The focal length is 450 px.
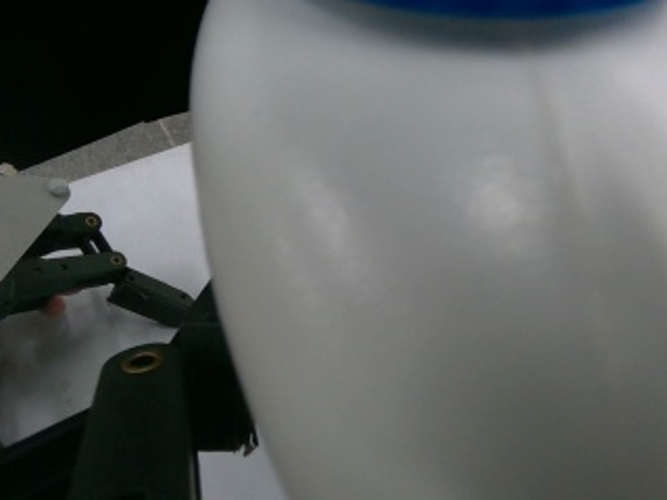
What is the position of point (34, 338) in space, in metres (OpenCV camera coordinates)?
(-0.161, 0.048, 0.250)

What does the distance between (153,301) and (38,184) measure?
0.088 metres

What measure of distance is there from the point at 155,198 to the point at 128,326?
0.318 ft

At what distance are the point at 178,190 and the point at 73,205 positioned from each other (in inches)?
2.73

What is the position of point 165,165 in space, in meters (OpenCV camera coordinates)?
(-0.121, -0.061, 0.333)

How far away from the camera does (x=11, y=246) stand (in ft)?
0.480

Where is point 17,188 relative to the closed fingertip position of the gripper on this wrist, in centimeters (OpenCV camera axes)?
(-11.8, -2.7, 4.1)

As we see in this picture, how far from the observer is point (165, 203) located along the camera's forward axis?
31.0 cm

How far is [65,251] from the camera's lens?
0.249 m

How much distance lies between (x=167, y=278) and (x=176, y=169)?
96 mm

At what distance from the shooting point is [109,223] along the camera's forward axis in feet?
0.984

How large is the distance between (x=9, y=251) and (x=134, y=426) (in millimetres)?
116

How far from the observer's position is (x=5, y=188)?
150mm

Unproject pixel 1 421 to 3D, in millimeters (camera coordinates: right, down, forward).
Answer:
(-159, 83, 222)

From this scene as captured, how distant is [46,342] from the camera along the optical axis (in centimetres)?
24.8

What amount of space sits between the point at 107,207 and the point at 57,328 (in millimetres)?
91

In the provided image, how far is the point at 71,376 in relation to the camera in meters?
0.236

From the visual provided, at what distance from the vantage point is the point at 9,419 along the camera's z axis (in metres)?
0.223

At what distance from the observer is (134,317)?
0.256 m
